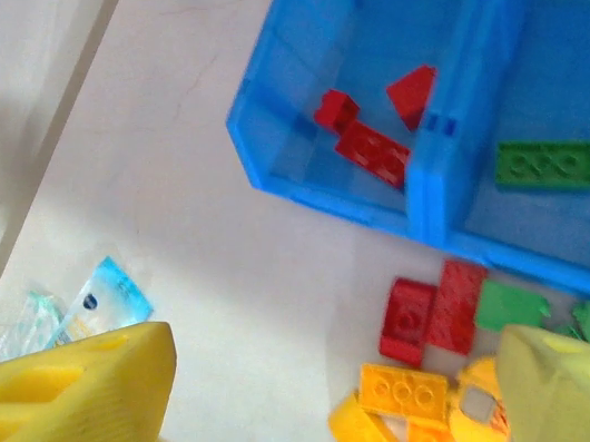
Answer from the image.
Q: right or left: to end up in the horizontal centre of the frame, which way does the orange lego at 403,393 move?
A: Left.
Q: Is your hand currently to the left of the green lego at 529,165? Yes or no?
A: Yes.
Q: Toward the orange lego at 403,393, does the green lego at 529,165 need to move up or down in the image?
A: Down.
